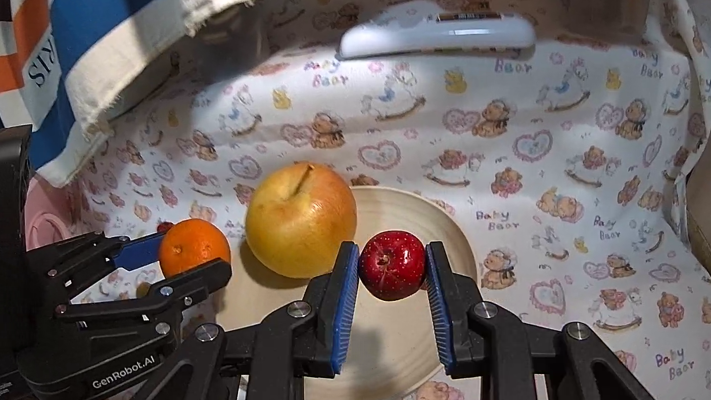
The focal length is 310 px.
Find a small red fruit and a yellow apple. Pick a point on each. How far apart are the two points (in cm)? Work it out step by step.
Small red fruit: pixel (392, 257), depth ≈ 10.9 cm
Yellow apple: pixel (300, 216), depth ≈ 19.3 cm
Gap in the image plane ≈ 6.0 cm
Depth gap = 19.3 - 10.9 = 8.4 cm
Total distance = sqrt(gap in the image plane^2 + depth gap^2) = sqrt(6.0^2 + 8.4^2) = 10.3 cm
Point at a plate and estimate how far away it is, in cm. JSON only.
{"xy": [392, 357], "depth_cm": 17.2}
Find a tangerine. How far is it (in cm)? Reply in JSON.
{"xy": [190, 243], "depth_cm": 15.3}
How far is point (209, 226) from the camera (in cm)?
16.8
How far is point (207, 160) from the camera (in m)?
0.27
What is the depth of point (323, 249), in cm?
20.0
